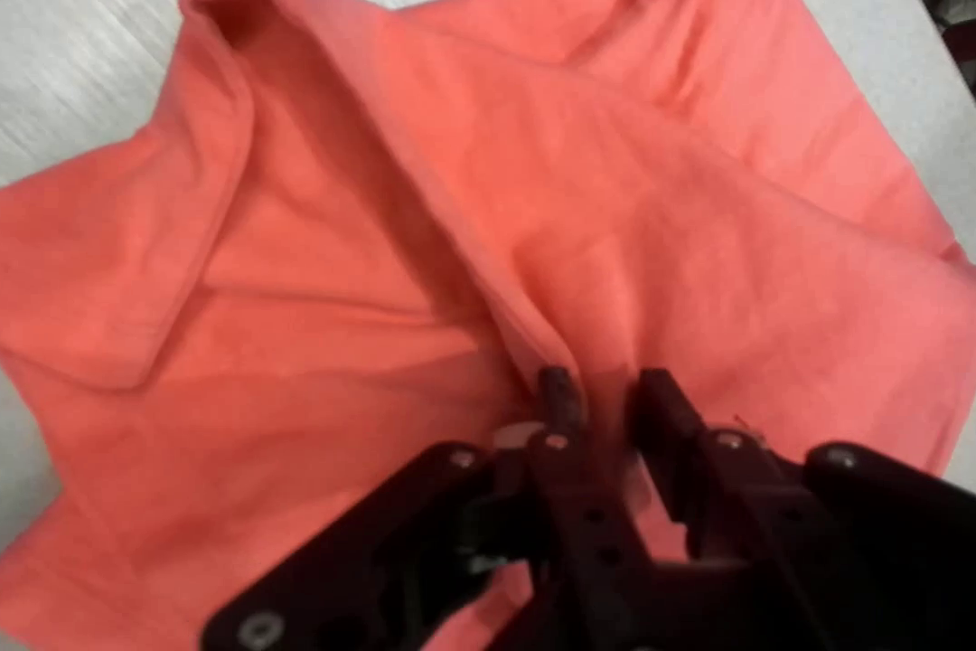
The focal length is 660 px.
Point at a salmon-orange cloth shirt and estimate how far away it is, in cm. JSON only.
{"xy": [452, 193], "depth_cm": 17.0}
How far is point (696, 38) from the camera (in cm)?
20.2
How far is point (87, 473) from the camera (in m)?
0.181
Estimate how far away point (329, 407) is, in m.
0.192
